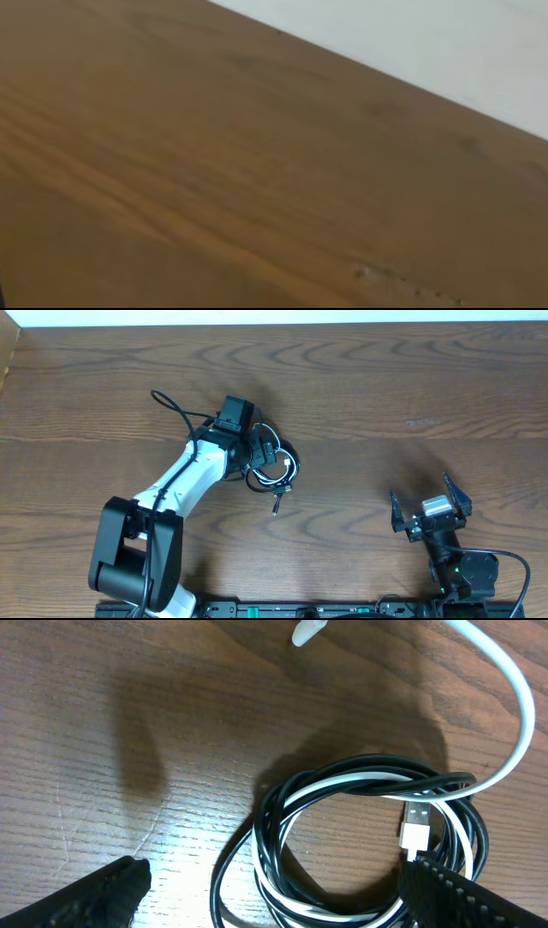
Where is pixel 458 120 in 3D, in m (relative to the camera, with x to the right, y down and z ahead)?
(0.182, -0.034, 0.568)

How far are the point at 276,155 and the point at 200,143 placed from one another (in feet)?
0.187

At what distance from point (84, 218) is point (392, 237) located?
197 mm

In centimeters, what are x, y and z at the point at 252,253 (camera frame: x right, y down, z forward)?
(-1.3, 5.7, 34.2)

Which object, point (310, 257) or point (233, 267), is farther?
point (310, 257)

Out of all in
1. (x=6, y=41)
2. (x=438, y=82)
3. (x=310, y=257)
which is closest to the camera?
(x=310, y=257)

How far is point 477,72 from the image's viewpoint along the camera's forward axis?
22.76 inches

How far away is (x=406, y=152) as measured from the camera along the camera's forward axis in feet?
1.603

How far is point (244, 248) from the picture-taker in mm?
343

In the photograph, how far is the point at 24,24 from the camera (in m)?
0.463

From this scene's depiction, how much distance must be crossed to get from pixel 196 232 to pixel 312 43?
1.053 feet

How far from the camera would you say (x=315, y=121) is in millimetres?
480

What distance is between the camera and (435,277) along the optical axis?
37.4 centimetres

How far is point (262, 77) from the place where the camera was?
0.514 meters

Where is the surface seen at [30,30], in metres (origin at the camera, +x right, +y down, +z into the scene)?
(-0.194, -0.098, 0.457)

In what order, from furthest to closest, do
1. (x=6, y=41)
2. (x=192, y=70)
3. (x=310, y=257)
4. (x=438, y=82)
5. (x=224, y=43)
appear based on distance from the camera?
(x=438, y=82), (x=224, y=43), (x=192, y=70), (x=6, y=41), (x=310, y=257)

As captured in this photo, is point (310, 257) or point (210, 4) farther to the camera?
point (210, 4)

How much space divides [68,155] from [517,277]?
1.010 feet

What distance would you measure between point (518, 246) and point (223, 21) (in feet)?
1.132

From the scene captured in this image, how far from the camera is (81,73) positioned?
433mm

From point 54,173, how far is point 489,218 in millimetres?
317

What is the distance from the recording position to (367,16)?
0.579 m

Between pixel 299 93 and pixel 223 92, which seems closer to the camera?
pixel 223 92
